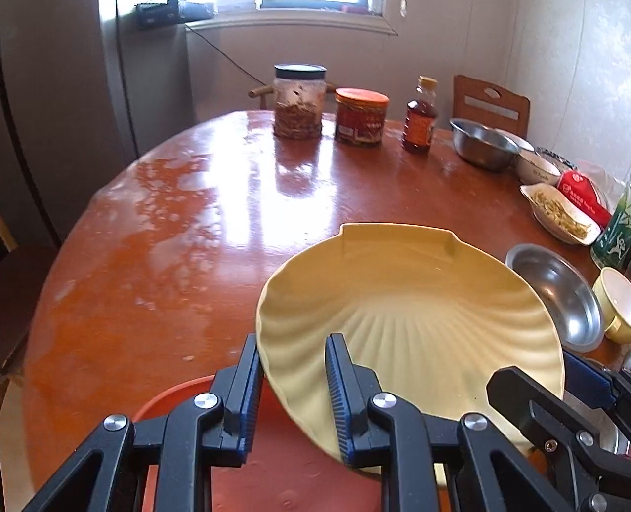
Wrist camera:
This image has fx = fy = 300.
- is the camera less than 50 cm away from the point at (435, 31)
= nope
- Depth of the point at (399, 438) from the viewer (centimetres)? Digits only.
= 6.3
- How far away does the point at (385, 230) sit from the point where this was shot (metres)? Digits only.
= 0.172
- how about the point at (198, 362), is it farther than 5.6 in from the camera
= yep
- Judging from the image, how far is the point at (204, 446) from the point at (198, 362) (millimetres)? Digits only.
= 162
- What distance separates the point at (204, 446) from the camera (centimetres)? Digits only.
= 6.3
